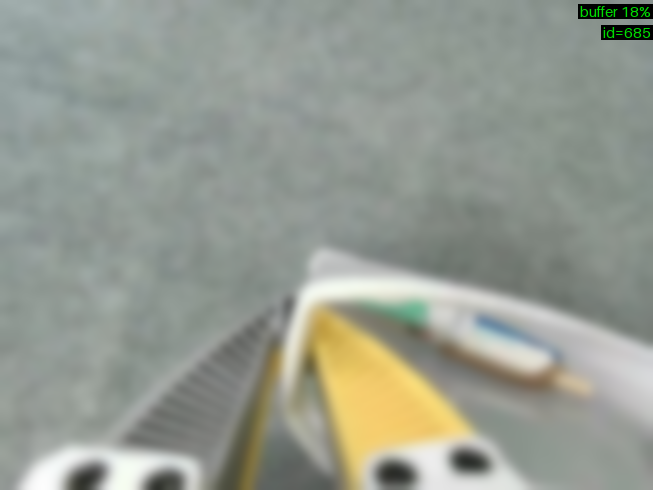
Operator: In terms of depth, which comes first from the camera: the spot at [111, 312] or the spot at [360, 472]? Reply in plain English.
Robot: The spot at [360, 472] is closer.
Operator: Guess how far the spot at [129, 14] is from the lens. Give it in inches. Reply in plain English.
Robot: The depth is 12.2 inches.
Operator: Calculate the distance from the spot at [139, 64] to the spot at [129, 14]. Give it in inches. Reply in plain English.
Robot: Around 1.5 inches.
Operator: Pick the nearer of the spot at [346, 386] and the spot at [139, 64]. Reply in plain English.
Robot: It looks like the spot at [346, 386] is nearer.
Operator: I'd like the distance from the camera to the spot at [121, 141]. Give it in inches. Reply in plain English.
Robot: 11.5 inches.
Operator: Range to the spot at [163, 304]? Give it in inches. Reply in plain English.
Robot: The spot at [163, 304] sits about 11.1 inches away.
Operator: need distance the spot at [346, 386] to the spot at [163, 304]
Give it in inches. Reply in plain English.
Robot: Roughly 8.2 inches.
